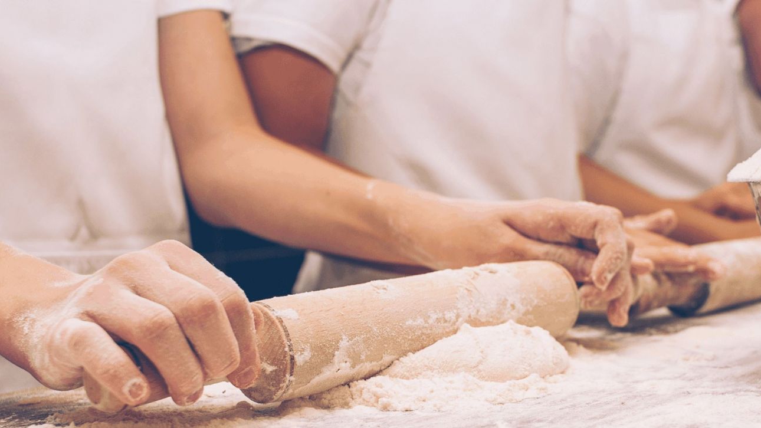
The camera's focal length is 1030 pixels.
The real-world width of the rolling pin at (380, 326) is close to 5.5 centimetres.
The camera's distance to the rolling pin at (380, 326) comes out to 69.5 centimetres.
